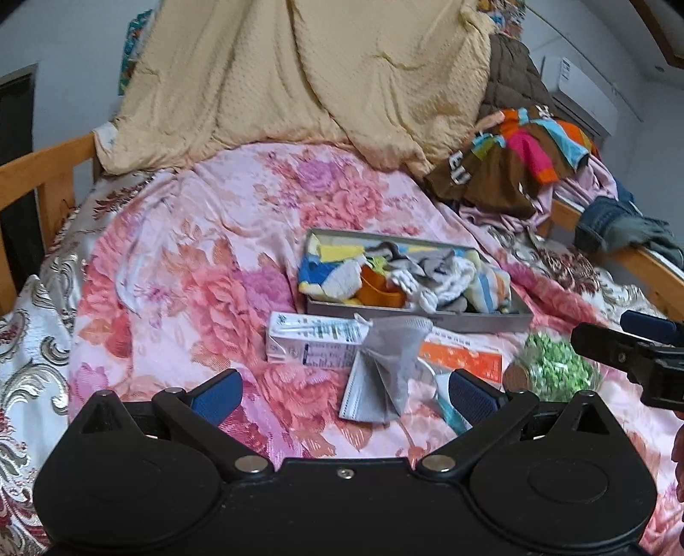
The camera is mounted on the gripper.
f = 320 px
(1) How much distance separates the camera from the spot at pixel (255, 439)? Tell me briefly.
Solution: 21.3 cm or so.
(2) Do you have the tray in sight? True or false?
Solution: True
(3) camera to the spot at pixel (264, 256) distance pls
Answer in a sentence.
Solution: It's 47.4 cm away.
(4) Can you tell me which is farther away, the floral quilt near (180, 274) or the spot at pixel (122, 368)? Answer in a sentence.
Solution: The floral quilt near (180, 274) lies farther out.
